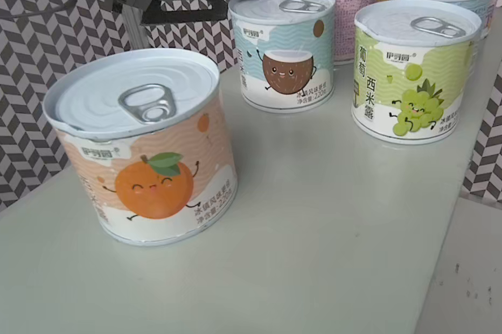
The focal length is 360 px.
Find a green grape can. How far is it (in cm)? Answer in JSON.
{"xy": [416, 37], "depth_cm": 19.5}
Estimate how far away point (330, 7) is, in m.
0.246
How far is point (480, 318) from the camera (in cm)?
47.0
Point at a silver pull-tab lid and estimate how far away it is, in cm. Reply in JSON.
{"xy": [150, 108], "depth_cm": 15.6}
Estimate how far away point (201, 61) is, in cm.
18.8
